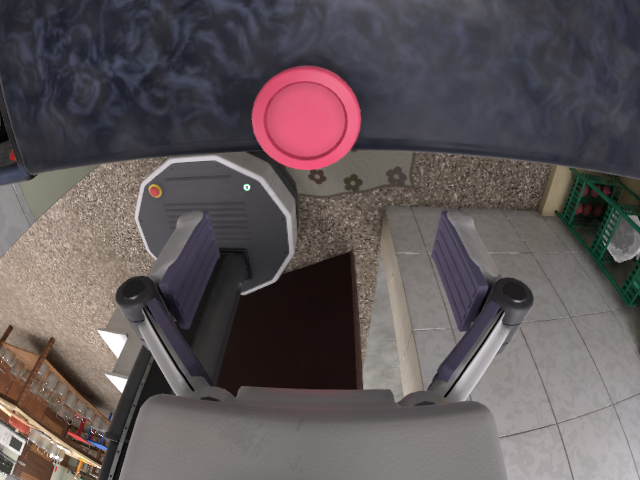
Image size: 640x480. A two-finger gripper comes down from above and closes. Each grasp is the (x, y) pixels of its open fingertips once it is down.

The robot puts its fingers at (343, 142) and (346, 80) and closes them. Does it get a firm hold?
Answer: No

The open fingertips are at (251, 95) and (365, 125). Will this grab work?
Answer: Yes

